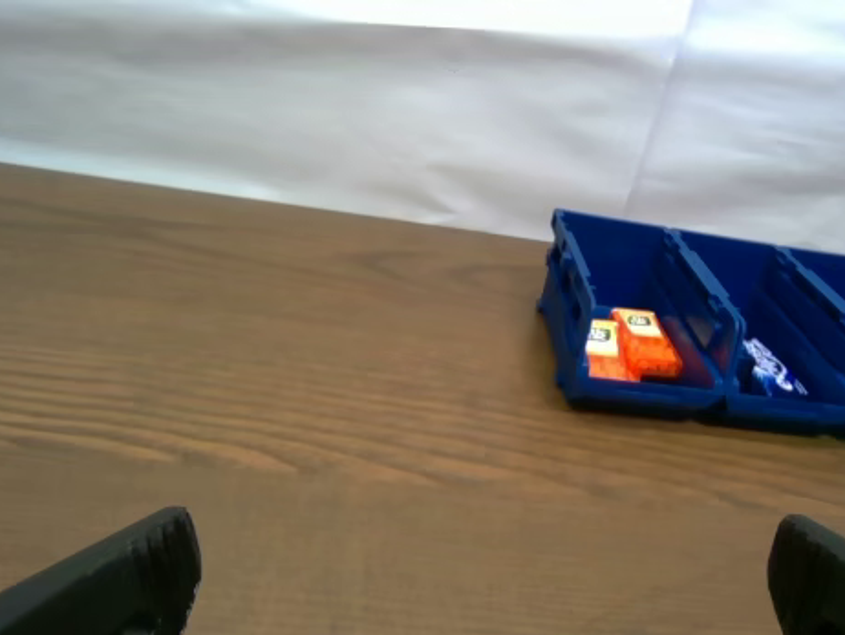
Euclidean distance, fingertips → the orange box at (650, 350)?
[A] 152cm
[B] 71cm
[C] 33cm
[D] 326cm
[C] 33cm
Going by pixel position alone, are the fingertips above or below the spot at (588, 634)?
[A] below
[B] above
[B] above
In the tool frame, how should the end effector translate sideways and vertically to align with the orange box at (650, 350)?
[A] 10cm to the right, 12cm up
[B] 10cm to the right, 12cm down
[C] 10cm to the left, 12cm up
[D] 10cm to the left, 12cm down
[B] 10cm to the right, 12cm down
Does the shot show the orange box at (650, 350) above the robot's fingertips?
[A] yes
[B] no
[A] yes
